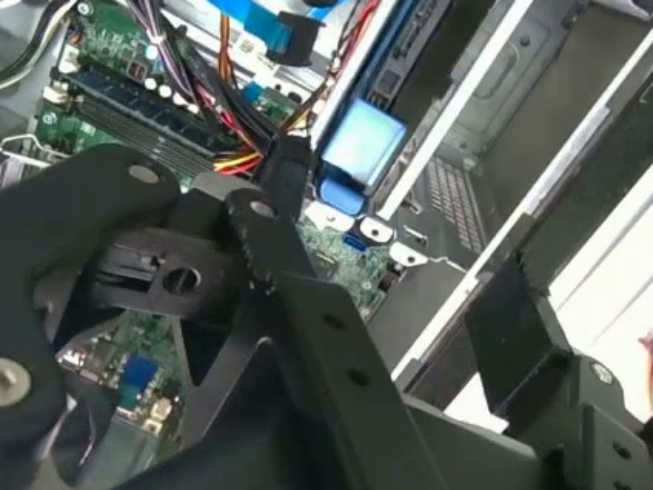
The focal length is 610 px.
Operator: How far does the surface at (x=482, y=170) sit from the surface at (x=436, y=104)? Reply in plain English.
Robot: Measured point to point, the surface at (x=436, y=104) and the surface at (x=482, y=170) are 15.5 centimeters apart.
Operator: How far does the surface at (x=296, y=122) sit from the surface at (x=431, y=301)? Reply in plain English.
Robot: Measured point to point, the surface at (x=431, y=301) and the surface at (x=296, y=122) are 11.7 centimeters apart.
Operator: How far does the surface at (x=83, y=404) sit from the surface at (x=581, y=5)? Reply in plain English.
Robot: Measured point to point, the surface at (x=581, y=5) and the surface at (x=83, y=404) are 39.7 centimeters apart.
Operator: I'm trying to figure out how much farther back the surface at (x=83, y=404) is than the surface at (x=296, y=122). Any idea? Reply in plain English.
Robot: The depth of the surface at (x=83, y=404) exceeds that of the surface at (x=296, y=122) by 10.2 centimeters.
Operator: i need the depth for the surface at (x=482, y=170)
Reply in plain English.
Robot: The surface at (x=482, y=170) is at a depth of 36.5 centimeters.
